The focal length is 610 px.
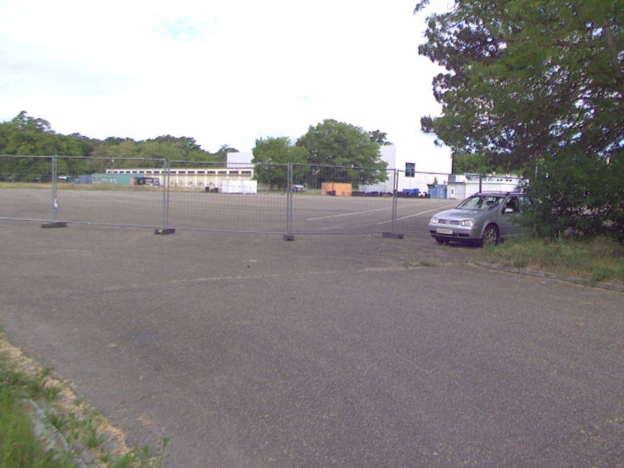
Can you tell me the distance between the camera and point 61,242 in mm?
14014

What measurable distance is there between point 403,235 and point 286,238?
3.90 metres

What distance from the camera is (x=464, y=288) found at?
30.1ft

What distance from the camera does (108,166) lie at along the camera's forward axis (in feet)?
57.1

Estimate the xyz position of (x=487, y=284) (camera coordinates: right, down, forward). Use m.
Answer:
(2.78, 0.77, 9.62)

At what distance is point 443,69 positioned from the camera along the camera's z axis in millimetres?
20356

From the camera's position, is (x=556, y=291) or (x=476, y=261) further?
(x=476, y=261)

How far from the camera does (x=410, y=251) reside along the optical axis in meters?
14.1

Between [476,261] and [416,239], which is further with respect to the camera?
[416,239]

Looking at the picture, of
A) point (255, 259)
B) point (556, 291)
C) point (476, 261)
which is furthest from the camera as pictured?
point (476, 261)

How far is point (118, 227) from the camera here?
1825 cm

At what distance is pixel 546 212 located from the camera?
45.6 feet

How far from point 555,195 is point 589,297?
18.2 ft

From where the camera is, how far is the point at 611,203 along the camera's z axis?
13.7m

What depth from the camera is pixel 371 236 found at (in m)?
17.5

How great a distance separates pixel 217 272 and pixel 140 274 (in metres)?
1.22

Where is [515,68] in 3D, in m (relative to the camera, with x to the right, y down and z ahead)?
(4.48, -3.49, 13.10)

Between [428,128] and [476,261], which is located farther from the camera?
[428,128]

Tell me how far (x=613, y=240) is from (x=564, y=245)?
200 centimetres

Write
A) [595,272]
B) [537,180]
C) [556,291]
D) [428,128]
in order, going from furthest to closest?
1. [428,128]
2. [537,180]
3. [595,272]
4. [556,291]

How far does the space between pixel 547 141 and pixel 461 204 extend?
16.8 feet

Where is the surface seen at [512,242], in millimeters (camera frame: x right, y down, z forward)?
(4432, 183, 13314)

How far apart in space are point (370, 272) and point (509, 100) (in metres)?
5.82
